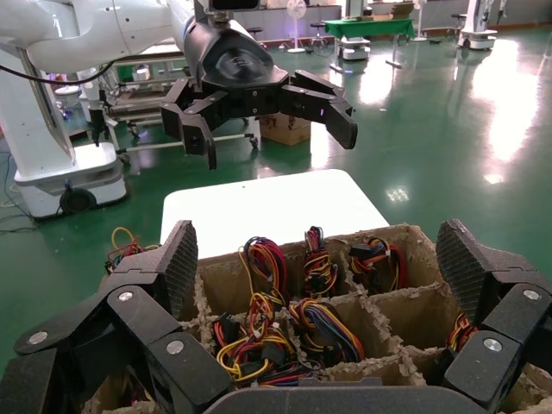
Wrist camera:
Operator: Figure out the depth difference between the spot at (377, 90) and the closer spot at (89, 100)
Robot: approximately 236 centimeters
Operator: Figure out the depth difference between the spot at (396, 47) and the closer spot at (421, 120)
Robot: approximately 277 centimeters
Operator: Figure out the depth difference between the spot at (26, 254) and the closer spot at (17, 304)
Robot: approximately 32 centimeters
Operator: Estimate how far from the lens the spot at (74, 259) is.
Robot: approximately 208 centimeters
